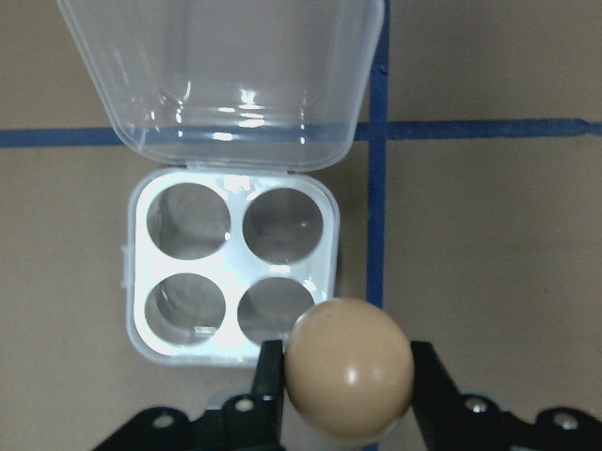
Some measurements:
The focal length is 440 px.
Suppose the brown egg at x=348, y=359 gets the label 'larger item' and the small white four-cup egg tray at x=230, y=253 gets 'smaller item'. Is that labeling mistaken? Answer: yes
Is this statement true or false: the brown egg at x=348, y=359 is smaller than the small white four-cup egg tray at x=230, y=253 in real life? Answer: true
